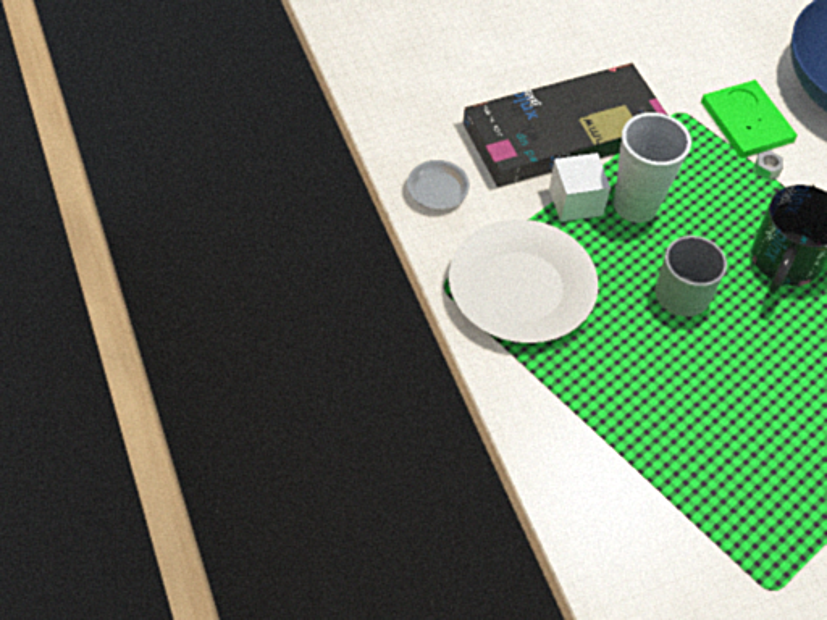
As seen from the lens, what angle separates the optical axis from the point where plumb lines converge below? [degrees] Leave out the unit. 33
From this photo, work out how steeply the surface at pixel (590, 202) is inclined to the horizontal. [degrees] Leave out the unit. 90
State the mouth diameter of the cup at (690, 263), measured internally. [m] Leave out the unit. 0.05
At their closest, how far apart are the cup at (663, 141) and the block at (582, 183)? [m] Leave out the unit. 0.01
